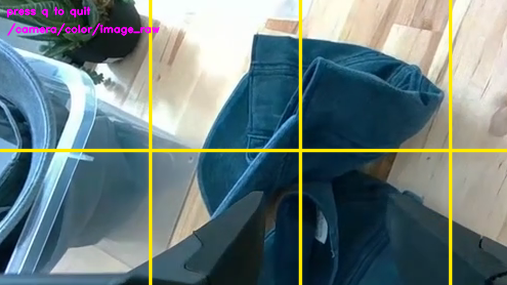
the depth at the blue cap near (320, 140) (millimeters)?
202 mm
